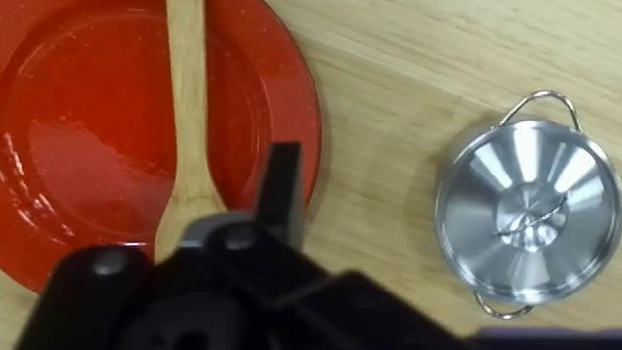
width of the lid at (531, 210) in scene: 12 cm
